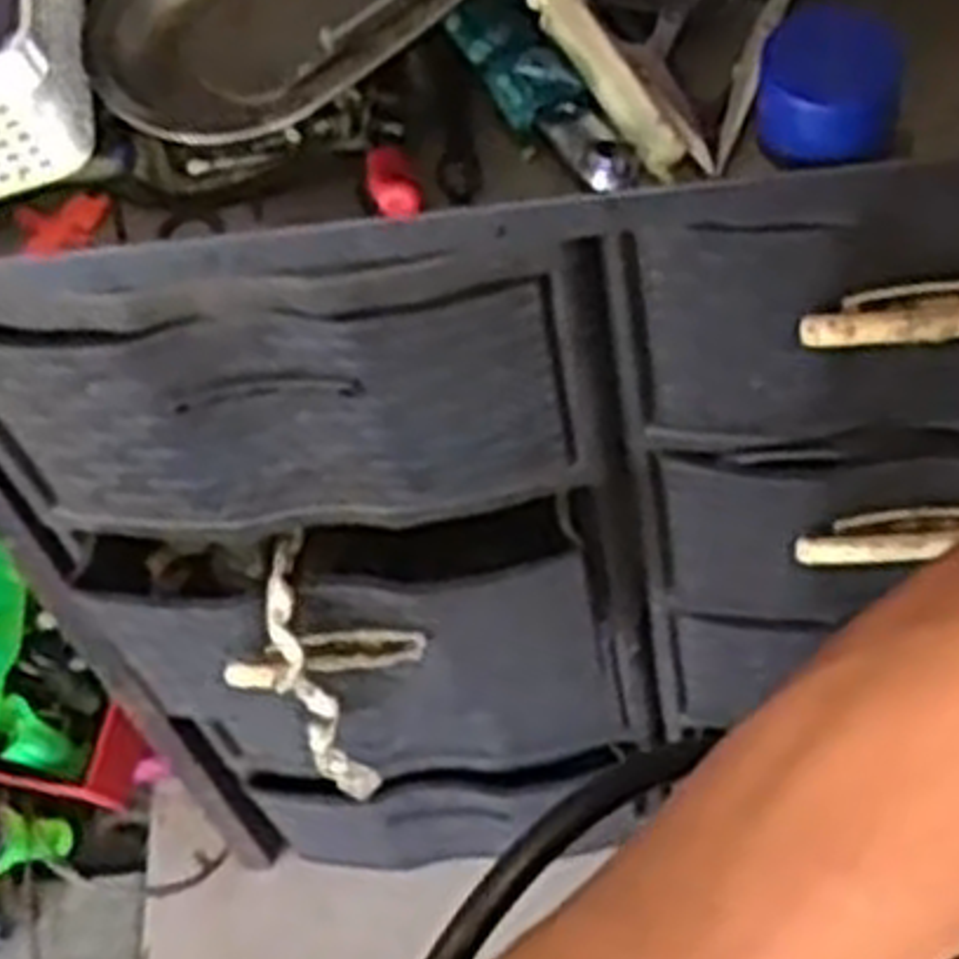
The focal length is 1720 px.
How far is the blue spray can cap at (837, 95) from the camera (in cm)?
76.9
